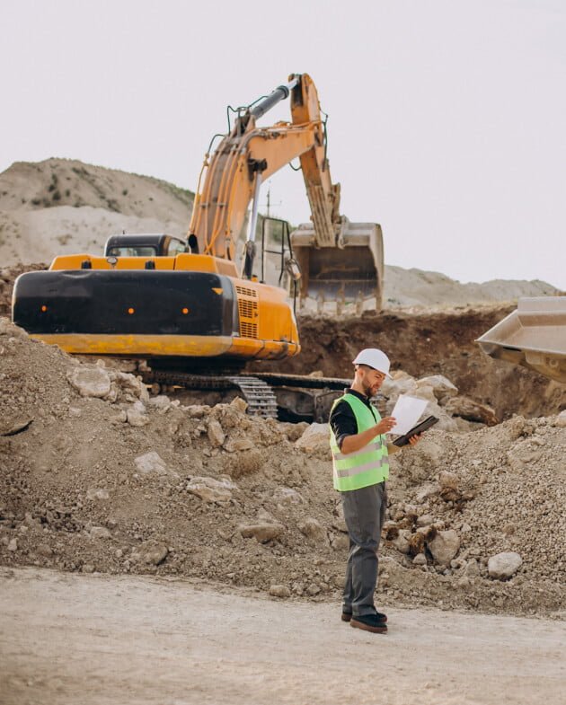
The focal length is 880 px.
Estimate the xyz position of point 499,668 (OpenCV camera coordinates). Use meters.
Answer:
(0.92, 1.35, 3.75)

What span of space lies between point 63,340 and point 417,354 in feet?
30.2

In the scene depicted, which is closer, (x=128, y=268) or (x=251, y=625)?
(x=251, y=625)

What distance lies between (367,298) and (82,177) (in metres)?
45.8

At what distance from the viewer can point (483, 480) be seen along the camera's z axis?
6828 millimetres

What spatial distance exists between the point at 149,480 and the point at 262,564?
1.15 m

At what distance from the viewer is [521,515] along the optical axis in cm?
623

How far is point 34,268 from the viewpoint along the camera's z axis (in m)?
21.2

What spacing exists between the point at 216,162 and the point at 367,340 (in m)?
8.31

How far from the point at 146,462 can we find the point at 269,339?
441cm

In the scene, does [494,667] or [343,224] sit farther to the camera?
[343,224]

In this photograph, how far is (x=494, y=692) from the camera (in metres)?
3.33

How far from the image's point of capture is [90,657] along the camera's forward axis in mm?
3316

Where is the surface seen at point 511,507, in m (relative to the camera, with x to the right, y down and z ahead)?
(1.66, 1.13, 6.37)

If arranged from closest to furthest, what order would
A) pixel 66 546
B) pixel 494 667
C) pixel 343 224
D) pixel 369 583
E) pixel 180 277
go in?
pixel 494 667 → pixel 369 583 → pixel 66 546 → pixel 180 277 → pixel 343 224

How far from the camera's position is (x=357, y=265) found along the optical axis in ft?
55.4

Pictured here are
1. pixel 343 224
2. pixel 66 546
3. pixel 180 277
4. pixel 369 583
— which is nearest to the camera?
pixel 369 583

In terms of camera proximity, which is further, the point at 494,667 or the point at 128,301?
the point at 128,301

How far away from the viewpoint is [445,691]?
3271 mm

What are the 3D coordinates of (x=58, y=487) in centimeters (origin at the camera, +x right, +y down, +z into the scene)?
(-154, 93, 604)

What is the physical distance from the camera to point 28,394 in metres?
6.73

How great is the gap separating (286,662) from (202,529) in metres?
2.32

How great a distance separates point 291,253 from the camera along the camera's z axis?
1075cm
